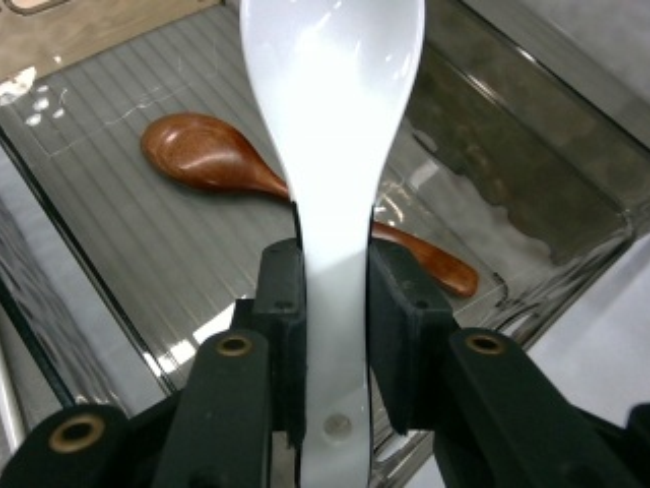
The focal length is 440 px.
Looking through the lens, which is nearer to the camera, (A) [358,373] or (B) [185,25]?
(A) [358,373]

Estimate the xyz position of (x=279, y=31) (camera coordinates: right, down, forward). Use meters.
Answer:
(-0.009, -0.042, 0.087)

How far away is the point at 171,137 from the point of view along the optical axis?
8.36 inches

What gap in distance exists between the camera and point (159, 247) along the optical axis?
0.667 feet

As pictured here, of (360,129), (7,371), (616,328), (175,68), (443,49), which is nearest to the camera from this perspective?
(360,129)

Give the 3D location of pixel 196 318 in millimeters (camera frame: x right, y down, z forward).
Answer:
(-58, 33, 193)

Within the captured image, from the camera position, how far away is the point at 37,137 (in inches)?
8.53

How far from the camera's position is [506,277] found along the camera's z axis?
0.745 feet

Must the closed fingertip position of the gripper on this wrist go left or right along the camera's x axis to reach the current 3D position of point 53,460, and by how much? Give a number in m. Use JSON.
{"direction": "left", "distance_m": 0.034}

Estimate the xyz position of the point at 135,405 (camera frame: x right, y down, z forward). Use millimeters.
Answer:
(-78, 66, 175)

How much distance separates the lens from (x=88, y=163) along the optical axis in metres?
0.21

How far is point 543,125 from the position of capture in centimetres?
18.7

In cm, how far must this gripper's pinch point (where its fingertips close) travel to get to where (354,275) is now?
2.1

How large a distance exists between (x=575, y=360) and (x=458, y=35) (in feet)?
0.52

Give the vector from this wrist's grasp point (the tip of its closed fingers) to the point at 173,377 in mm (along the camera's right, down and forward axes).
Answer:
(-66, 48, 68)

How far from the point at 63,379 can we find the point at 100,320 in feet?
0.27

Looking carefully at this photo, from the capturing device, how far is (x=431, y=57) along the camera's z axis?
0.690ft

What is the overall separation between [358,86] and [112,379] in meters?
0.16

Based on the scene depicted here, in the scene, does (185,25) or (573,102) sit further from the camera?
(185,25)

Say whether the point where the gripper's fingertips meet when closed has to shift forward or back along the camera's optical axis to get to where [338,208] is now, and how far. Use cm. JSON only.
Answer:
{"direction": "back", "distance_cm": 2.4}

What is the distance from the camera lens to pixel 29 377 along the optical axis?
0.17 meters

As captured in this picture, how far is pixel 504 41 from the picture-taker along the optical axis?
182 mm

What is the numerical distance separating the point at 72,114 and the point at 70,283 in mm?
96

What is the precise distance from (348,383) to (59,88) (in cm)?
23.3

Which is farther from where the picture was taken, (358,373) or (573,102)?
(573,102)

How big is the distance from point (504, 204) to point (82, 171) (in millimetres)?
214

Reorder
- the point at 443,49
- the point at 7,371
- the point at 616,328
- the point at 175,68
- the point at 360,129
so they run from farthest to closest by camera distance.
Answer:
the point at 175,68
the point at 616,328
the point at 443,49
the point at 7,371
the point at 360,129
